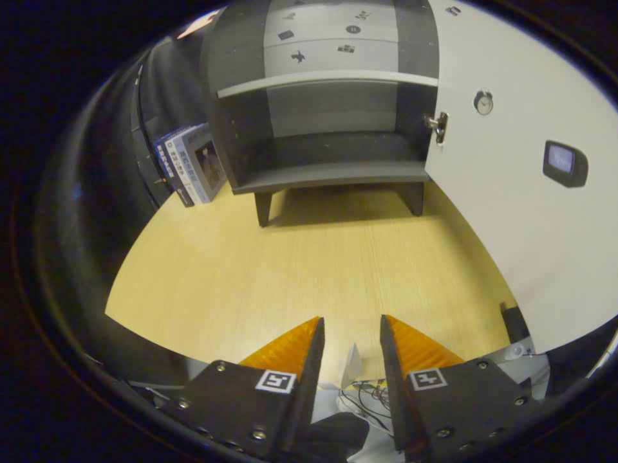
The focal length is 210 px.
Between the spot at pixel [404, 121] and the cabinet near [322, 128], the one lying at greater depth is the cabinet near [322, 128].
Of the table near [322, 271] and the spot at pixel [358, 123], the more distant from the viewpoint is the spot at pixel [358, 123].
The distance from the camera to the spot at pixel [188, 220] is fifty-four centimetres.
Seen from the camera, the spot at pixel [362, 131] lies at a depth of fifty-nine centimetres.
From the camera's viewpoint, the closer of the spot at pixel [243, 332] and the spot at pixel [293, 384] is the spot at pixel [293, 384].
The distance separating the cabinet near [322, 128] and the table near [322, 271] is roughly fifty-three centimetres.
